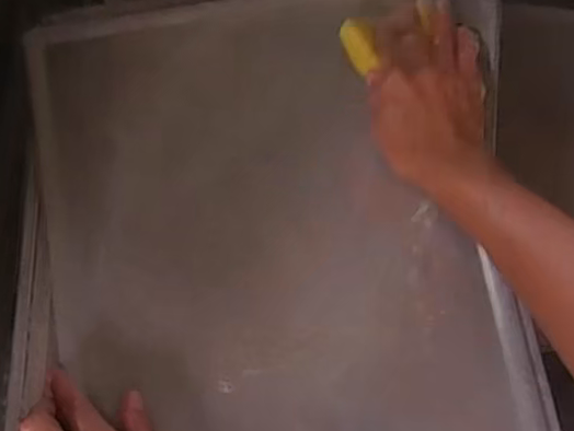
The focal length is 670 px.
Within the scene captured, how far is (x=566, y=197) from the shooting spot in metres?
0.69

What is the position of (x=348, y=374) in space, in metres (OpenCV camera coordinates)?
(0.044, 0.115, 0.471)

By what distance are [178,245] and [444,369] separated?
0.705 feet

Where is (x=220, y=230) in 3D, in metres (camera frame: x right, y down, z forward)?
(-0.050, 0.012, 0.504)

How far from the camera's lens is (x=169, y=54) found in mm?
535

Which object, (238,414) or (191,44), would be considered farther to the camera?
(191,44)

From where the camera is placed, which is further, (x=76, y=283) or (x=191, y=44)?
(x=191, y=44)

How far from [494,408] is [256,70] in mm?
309

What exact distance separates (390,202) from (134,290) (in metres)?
0.20

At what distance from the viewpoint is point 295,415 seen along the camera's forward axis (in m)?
0.46

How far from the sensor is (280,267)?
49.7 centimetres

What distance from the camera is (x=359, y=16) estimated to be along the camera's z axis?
21.35 inches

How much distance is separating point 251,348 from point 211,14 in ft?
0.88

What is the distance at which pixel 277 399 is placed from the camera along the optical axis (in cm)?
46.7

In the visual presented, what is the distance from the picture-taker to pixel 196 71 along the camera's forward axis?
0.53 meters

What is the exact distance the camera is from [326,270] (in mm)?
496

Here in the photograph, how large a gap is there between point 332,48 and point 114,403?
12.38 inches

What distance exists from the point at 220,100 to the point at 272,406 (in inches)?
9.26

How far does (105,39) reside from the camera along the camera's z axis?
53.7 cm

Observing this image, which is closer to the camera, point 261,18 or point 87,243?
point 87,243

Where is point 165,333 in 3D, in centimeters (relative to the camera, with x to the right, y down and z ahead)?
(-8.8, 8.6, 48.1)
